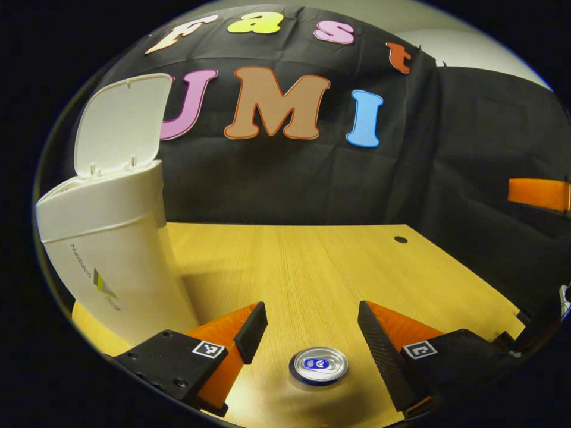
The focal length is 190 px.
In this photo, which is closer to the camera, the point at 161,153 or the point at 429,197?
the point at 161,153

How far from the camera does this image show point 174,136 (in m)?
0.510

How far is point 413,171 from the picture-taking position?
63.8 cm

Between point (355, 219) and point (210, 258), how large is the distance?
0.609 metres

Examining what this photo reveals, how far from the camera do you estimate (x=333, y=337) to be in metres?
0.215

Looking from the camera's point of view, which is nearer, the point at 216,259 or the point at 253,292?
the point at 253,292

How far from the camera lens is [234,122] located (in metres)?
0.525

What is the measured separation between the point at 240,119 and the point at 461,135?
2.995 feet

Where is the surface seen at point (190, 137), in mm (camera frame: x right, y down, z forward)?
(-330, -286, 524)

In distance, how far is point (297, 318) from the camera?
25.5cm

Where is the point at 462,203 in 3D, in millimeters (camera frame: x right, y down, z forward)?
(781, -58, 563)

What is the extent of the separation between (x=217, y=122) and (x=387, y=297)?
0.707 metres

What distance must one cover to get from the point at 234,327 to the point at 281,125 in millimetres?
628

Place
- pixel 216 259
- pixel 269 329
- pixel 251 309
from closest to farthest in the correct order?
pixel 251 309 < pixel 269 329 < pixel 216 259

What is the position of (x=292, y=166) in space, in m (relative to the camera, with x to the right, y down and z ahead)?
(0.021, -0.189, 0.644)

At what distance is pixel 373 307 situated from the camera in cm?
11.2

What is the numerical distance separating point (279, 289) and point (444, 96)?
1071 millimetres

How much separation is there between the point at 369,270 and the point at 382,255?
87mm

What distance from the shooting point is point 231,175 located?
62.0 centimetres

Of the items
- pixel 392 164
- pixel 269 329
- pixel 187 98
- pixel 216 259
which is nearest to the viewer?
pixel 269 329

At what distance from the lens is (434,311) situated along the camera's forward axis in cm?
22.4

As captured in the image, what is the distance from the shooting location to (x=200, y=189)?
621mm

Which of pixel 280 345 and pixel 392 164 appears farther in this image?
pixel 392 164
